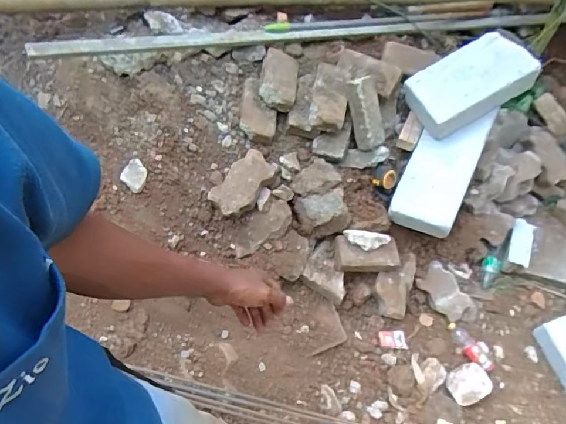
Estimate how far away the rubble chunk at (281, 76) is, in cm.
142.8
